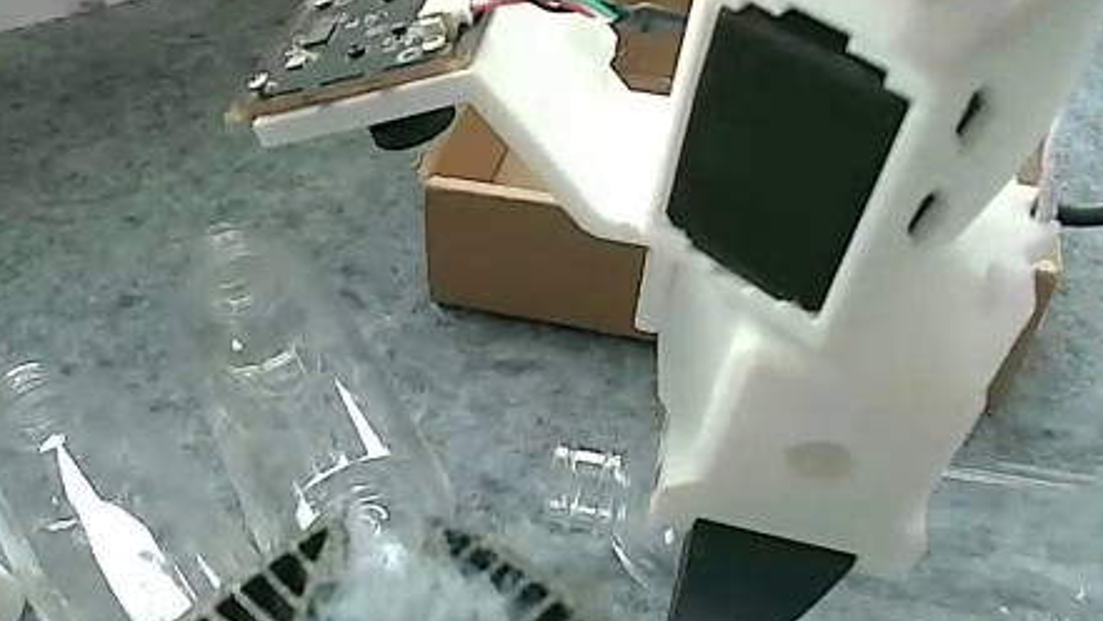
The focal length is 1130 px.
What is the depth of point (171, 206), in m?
0.358
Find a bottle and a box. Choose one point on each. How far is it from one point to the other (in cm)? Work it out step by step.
Bottle: at (318, 436), depth ≈ 28.1 cm
Box: at (506, 254), depth ≈ 29.6 cm
Offset across the image ≈ 6.7 cm
Depth offset = 29.6 − 28.1 = 1.5 cm
Distance = √(offset across the image² + depth offset²) = √(6.7² + 1.5²) = 6.9 cm
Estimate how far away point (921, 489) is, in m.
0.155
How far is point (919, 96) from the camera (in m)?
0.123
